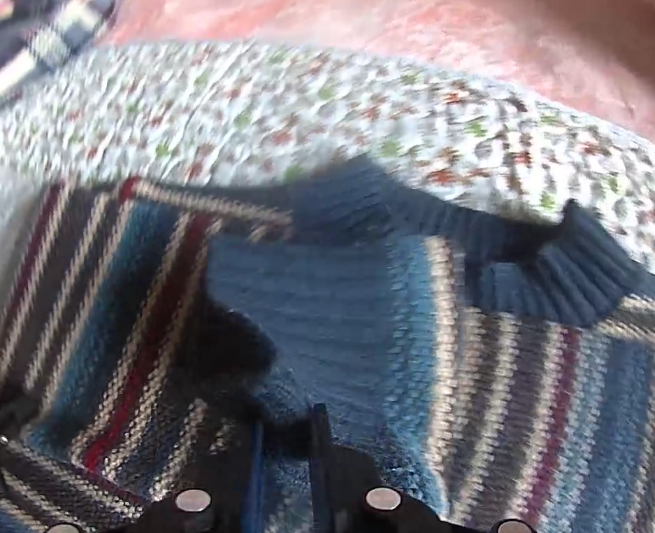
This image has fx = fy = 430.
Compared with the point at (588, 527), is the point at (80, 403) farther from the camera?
yep
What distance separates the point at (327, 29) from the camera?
0.317 meters
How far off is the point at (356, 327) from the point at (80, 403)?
0.154 meters
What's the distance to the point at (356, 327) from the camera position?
0.170 meters
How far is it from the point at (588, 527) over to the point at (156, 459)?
0.204 meters
